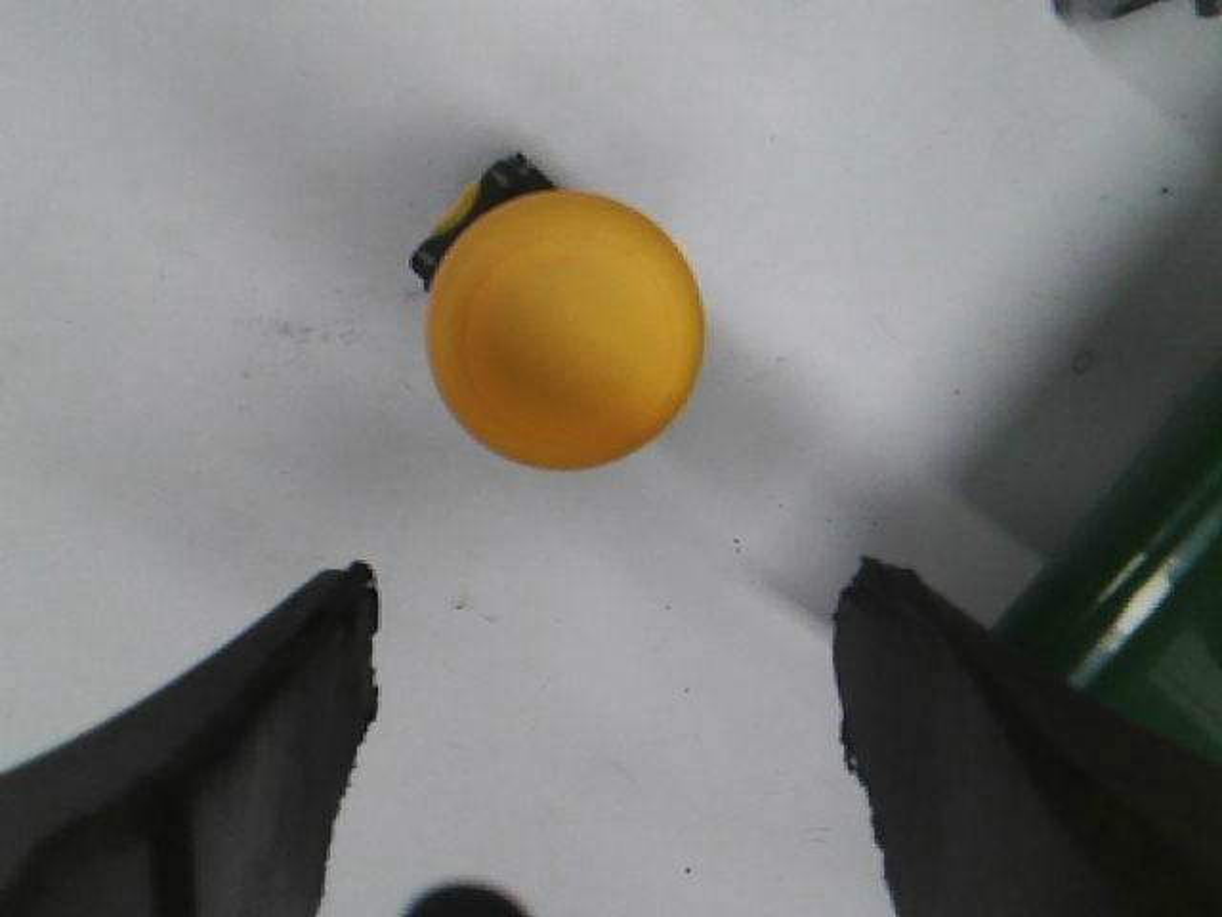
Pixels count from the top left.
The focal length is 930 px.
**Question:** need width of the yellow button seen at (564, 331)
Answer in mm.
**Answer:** Around 38 millimetres

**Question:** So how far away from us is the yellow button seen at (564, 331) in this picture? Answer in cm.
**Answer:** Around 12.4 centimetres

